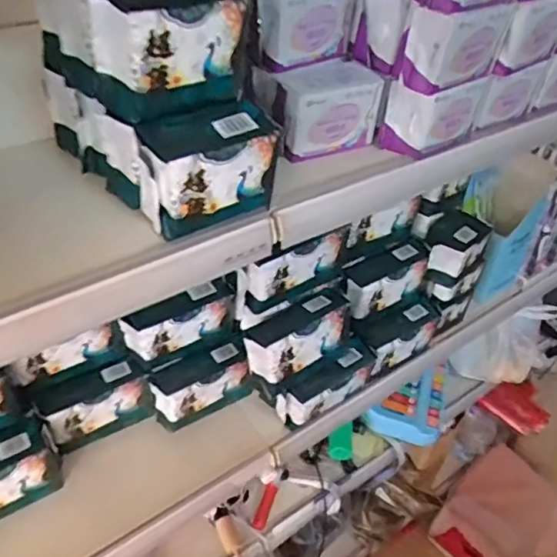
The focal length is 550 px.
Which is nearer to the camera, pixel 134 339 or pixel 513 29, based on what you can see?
pixel 513 29

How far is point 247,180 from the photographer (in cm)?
48.1

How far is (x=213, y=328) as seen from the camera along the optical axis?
740 millimetres

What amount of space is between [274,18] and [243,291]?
31.4 cm

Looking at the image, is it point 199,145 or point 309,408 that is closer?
point 199,145

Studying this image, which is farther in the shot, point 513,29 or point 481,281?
point 481,281

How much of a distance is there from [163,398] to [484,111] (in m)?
0.528

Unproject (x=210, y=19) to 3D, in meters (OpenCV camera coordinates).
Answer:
(-0.052, -0.199, 0.426)

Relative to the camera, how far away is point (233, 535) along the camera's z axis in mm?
928

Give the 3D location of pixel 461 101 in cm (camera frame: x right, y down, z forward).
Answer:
(20.0, -19.5, 60.7)

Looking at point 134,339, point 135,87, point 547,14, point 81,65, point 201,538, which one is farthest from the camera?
point 201,538

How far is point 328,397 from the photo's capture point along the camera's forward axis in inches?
29.11

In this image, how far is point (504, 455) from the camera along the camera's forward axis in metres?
1.502

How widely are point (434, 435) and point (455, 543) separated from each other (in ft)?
1.623

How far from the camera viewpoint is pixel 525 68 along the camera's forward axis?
2.108ft

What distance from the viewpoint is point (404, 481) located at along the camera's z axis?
1286 mm

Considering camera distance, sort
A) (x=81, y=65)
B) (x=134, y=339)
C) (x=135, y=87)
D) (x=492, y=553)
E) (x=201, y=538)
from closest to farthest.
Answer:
(x=135, y=87) < (x=81, y=65) < (x=134, y=339) < (x=201, y=538) < (x=492, y=553)

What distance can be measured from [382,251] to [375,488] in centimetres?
74.2

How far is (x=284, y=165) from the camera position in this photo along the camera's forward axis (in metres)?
0.605

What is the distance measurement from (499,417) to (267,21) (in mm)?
1212

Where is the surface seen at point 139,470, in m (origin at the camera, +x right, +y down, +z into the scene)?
(-0.192, 0.265, 0.764)

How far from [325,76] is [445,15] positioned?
0.127 m

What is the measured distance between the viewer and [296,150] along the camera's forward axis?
0.597 m
